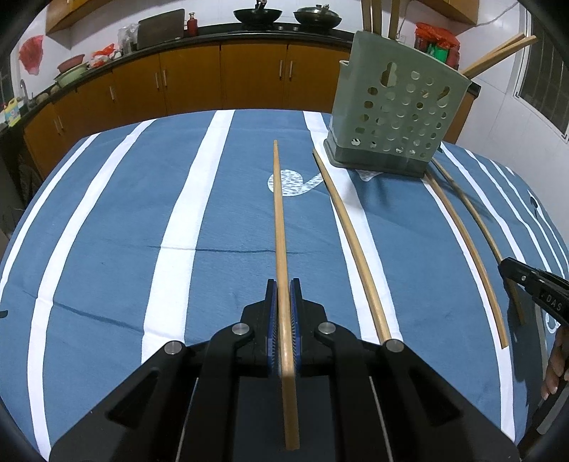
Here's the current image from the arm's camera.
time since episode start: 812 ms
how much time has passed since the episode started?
812 ms

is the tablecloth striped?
Yes, it's striped

Give me the range from the camera to the striped cloth near (178,199).
6.8 in

In three-dimensional space, how far apart are pixel (287,79) and the chopstick near (279,213)?
50.0 in

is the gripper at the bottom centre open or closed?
Nearly closed

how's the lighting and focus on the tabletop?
The tabletop is evenly lit and mostly in sharp focus.

